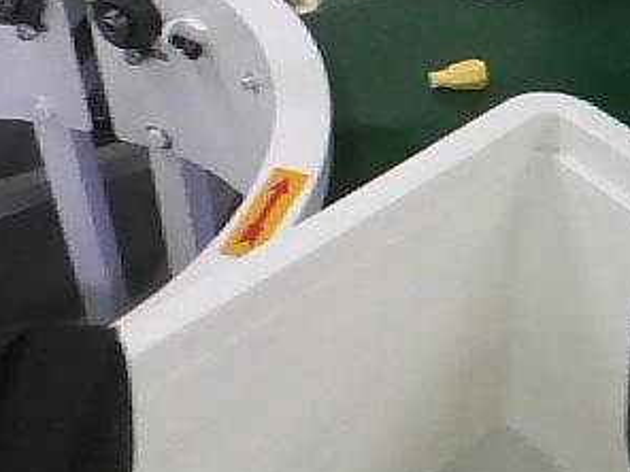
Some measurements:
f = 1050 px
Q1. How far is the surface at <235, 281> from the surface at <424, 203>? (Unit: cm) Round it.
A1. 9 centimetres

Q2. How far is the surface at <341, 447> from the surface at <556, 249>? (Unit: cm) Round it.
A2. 13 centimetres

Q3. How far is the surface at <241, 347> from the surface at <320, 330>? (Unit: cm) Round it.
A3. 4 centimetres

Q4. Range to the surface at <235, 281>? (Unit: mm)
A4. 391 millimetres

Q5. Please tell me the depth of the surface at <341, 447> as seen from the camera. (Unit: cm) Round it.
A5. 49 centimetres

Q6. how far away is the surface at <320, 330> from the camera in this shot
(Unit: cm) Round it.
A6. 43 centimetres

